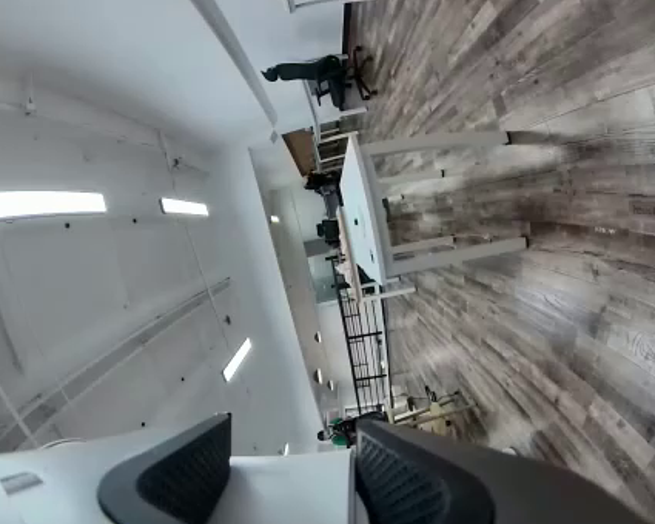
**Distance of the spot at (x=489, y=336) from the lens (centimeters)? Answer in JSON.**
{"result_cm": 120.7}

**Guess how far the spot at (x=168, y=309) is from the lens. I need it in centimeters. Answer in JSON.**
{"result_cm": 263.4}

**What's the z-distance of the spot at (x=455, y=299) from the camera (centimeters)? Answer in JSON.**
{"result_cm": 162.2}

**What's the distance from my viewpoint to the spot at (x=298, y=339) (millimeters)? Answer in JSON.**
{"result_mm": 4910}

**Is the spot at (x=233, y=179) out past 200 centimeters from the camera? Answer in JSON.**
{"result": true}

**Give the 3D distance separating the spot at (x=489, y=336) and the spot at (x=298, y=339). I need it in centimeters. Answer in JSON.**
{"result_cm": 424.0}

